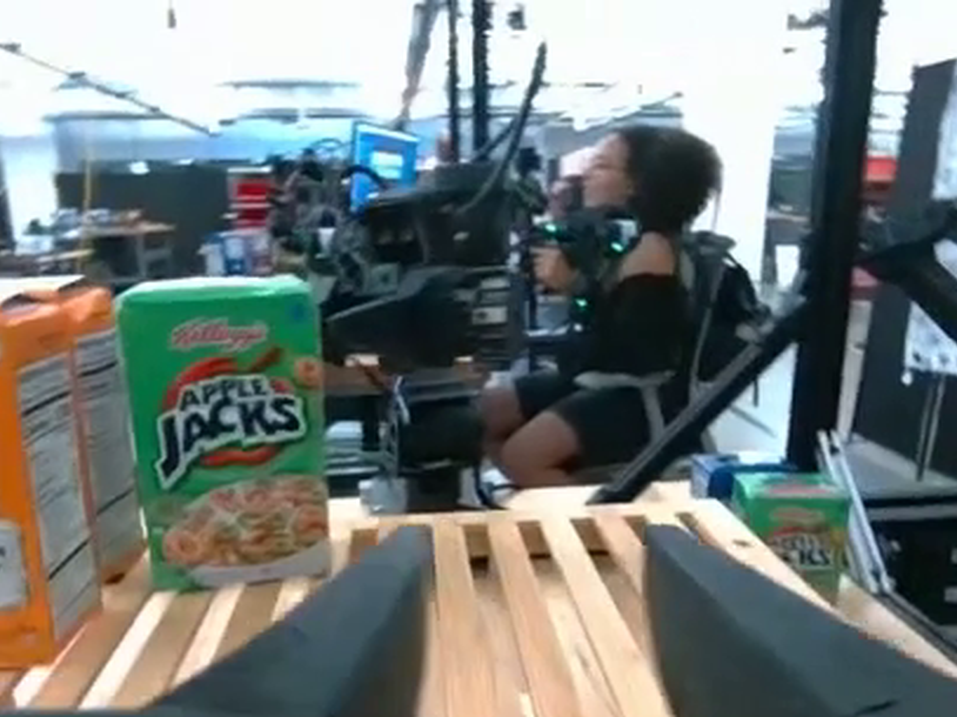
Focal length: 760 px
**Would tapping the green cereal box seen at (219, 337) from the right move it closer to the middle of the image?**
no

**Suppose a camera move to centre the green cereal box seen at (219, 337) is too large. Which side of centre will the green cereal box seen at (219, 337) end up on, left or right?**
right

